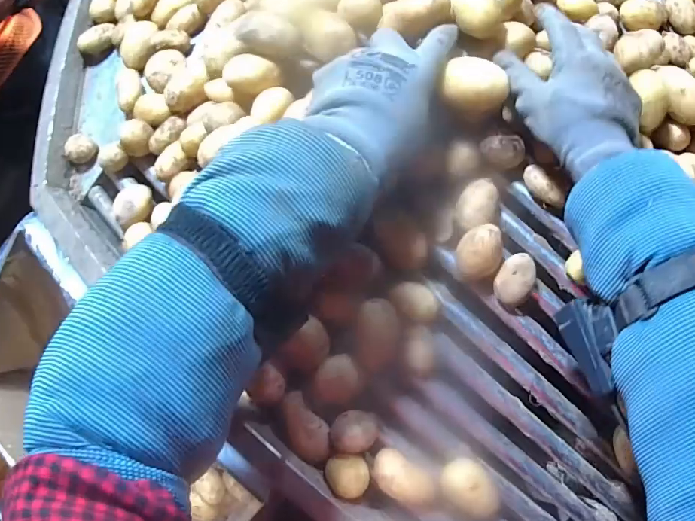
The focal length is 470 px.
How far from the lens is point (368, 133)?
0.300m

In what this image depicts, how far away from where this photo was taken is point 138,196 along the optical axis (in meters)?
0.422

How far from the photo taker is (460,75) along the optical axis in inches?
13.32

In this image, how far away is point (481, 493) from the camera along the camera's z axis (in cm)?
32.7

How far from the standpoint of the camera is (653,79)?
0.322 m

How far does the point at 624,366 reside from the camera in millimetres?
233

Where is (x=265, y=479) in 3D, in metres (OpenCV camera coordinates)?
(-0.078, 0.182, 0.365)

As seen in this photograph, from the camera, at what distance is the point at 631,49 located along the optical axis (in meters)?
0.321

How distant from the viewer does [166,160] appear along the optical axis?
425mm

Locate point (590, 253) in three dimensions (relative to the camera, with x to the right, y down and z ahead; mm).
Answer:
(154, -9, 271)

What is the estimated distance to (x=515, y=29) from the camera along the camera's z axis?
1.151ft
